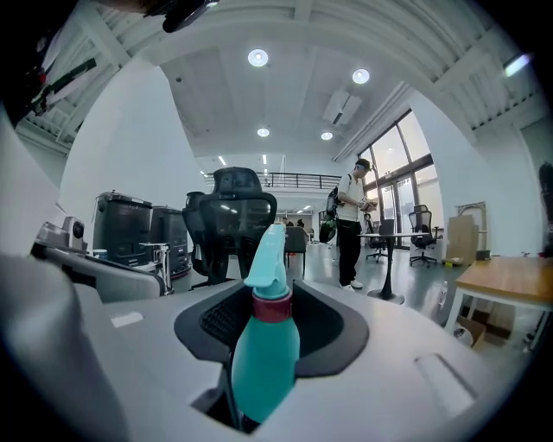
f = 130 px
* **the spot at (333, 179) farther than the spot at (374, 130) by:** 2.52m
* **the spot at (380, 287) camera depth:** 1.32m
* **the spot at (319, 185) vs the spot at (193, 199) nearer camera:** the spot at (193, 199)
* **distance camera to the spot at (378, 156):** 3.93m
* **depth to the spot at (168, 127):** 1.81m
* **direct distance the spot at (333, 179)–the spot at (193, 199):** 6.30m
